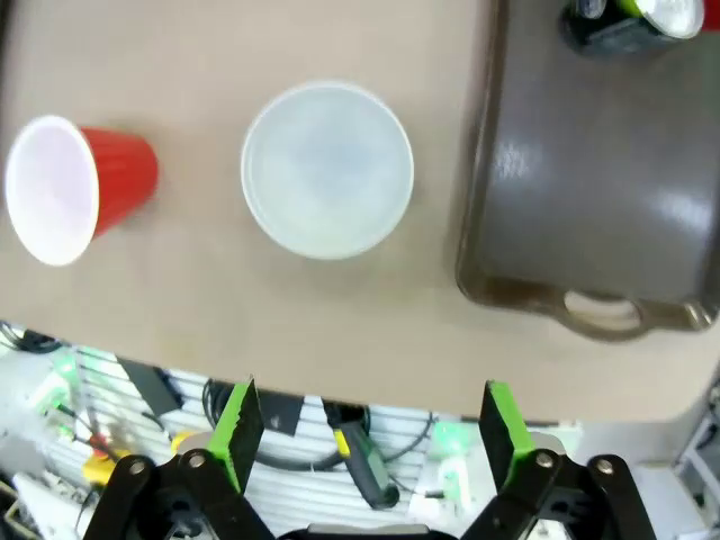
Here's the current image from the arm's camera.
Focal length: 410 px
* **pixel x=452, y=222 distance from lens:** 0.307 metres
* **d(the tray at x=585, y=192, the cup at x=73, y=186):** 0.372 metres
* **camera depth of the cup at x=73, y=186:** 0.211 metres
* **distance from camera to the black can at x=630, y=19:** 0.162 metres
